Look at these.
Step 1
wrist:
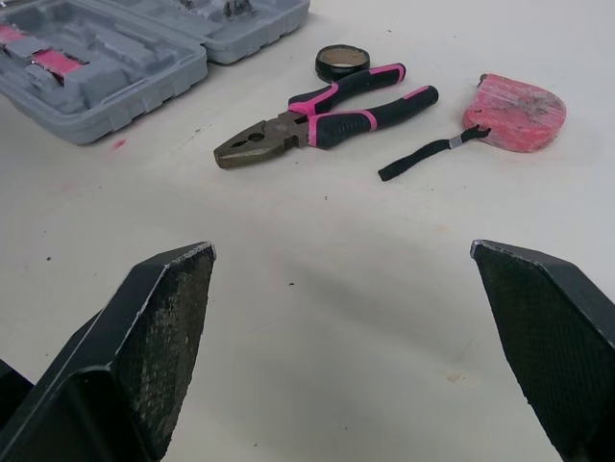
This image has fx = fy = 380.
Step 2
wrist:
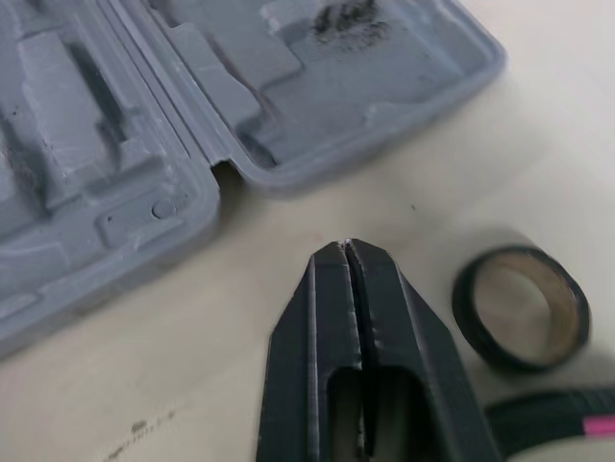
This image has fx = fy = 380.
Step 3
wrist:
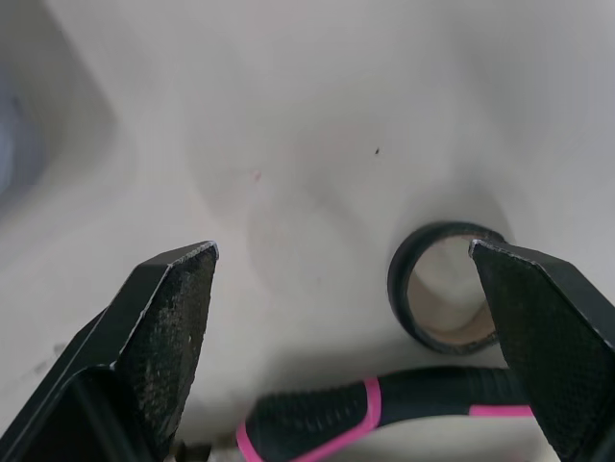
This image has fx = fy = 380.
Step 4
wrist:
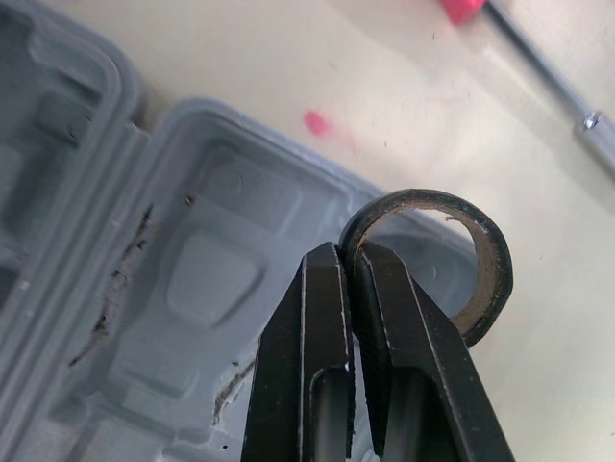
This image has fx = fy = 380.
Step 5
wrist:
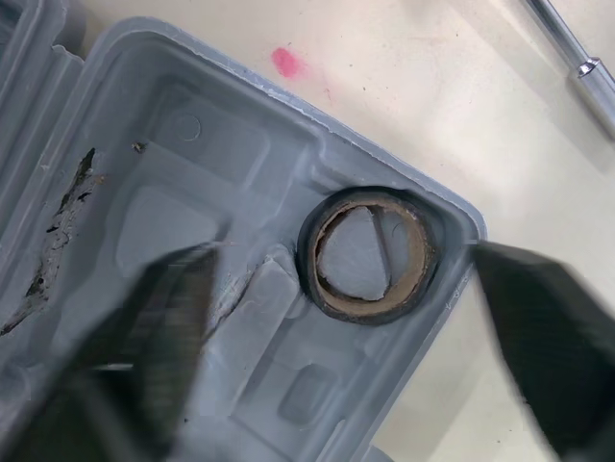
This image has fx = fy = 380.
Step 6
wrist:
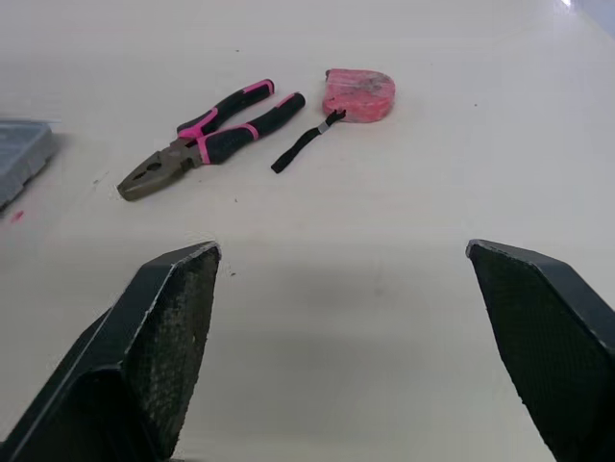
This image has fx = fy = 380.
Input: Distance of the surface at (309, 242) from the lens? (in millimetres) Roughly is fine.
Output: 215 mm.
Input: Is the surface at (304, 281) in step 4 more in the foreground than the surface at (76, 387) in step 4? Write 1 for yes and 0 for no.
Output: 1
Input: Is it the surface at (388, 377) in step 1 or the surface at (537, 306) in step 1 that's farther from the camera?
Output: The surface at (388, 377) in step 1.
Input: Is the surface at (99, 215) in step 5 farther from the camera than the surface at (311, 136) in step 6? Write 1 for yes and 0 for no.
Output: 0
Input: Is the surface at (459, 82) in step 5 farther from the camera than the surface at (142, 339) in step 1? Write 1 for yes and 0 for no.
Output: 1
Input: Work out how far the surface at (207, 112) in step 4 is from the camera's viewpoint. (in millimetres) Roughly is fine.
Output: 107 mm.
